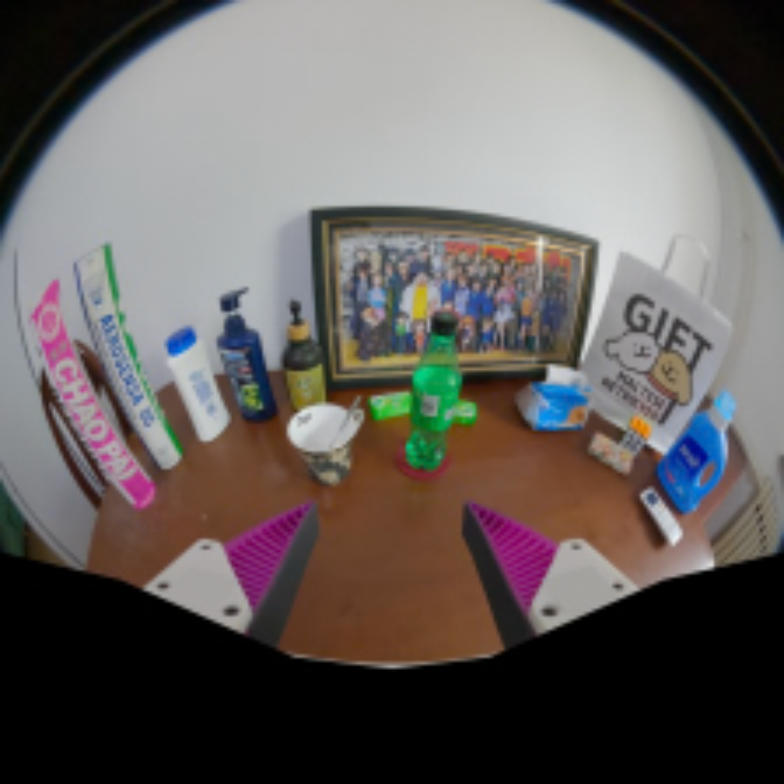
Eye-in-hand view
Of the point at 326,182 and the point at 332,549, the point at 332,549 is lower.
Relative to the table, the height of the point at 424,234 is 30.0 centimeters.
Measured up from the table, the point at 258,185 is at 41.4 centimeters.
